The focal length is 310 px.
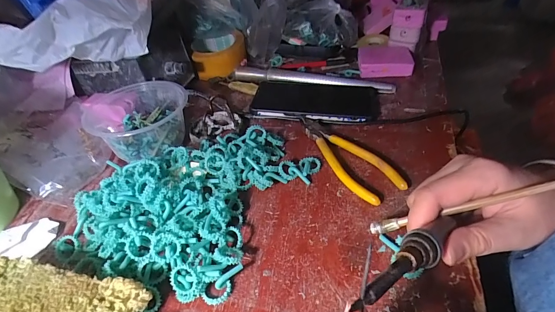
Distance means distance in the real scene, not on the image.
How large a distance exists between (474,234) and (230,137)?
269 mm

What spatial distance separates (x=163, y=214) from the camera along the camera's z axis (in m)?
0.29

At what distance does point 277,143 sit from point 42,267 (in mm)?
244

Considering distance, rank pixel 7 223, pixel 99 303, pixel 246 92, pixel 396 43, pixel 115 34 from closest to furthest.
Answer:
pixel 99 303, pixel 7 223, pixel 115 34, pixel 246 92, pixel 396 43

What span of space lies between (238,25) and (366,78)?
0.782ft

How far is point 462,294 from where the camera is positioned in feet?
0.74

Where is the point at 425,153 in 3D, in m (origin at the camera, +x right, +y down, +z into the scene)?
(0.167, -0.003, 0.351)

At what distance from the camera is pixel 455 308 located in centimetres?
22.0

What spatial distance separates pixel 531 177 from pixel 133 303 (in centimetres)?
29.0

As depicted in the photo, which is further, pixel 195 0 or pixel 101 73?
pixel 195 0

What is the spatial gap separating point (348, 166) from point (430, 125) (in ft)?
0.43

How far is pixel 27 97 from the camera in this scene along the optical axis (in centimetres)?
41.4

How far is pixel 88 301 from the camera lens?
0.21m

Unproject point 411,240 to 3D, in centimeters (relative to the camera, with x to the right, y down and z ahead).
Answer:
(8.0, 5.1, 18.8)

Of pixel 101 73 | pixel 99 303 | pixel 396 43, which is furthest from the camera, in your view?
pixel 396 43

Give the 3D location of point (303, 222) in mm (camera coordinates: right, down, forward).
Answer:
(24, 61, 290)

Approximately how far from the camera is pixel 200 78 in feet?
1.77

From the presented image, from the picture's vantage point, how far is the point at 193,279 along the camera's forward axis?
23.6 cm

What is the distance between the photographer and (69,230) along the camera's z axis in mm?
309

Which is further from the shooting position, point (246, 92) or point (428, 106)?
point (246, 92)

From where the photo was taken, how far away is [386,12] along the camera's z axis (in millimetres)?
627

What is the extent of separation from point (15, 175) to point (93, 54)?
164mm

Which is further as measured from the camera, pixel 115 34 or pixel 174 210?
pixel 115 34
